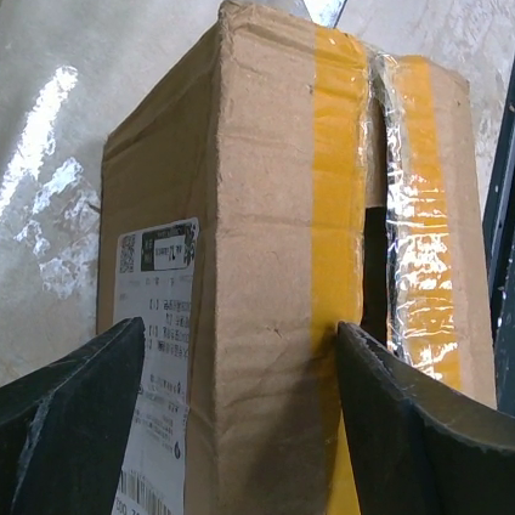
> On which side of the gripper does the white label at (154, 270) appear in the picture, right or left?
Left
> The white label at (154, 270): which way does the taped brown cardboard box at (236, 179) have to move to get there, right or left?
Left
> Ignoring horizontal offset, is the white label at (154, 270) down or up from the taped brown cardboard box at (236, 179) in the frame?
Down
